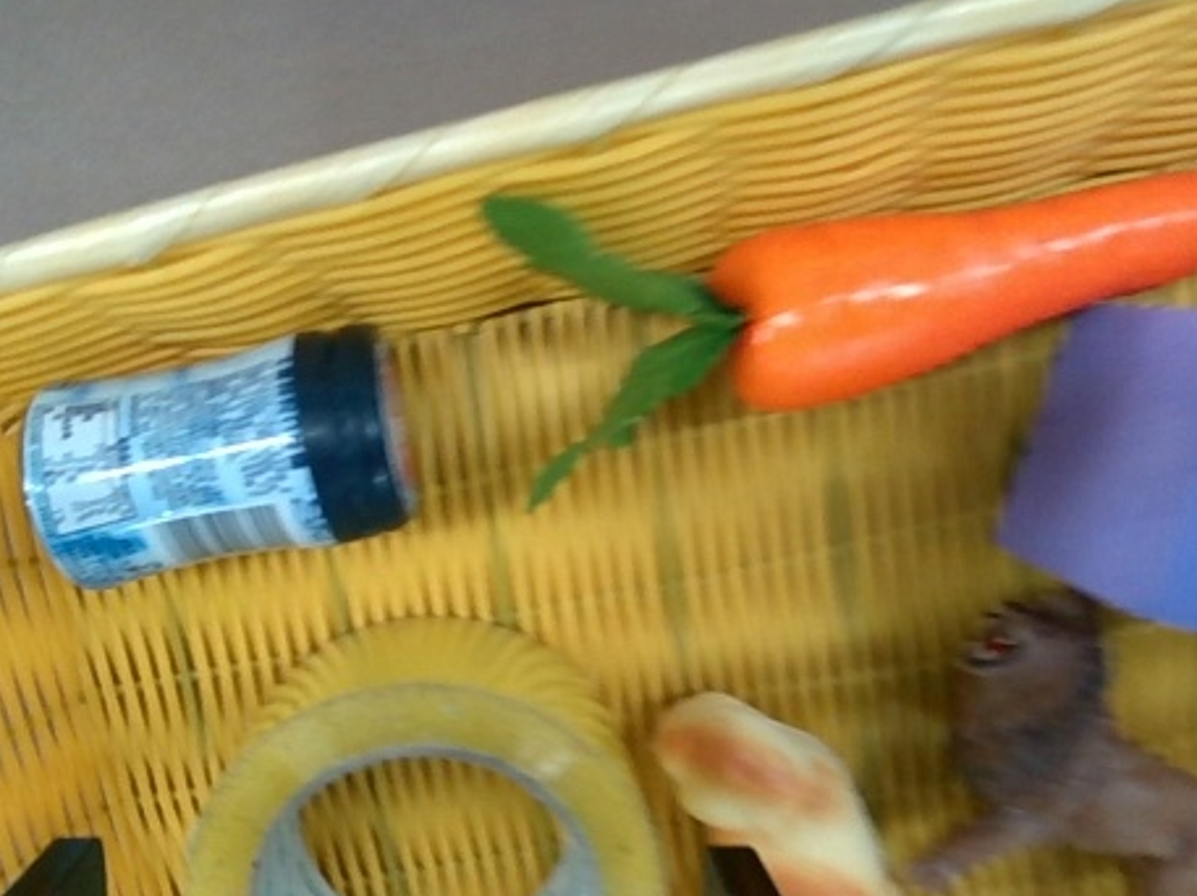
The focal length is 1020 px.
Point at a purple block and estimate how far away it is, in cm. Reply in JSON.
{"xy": [1182, 475], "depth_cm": 19.7}
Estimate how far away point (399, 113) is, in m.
0.251
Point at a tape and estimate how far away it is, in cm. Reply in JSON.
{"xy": [430, 894], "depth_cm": 29.0}
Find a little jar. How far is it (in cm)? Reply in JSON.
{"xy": [218, 457], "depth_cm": 21.4}
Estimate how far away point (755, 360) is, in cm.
22.0
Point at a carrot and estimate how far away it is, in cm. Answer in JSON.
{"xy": [986, 273], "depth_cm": 21.9}
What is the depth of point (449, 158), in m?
0.188
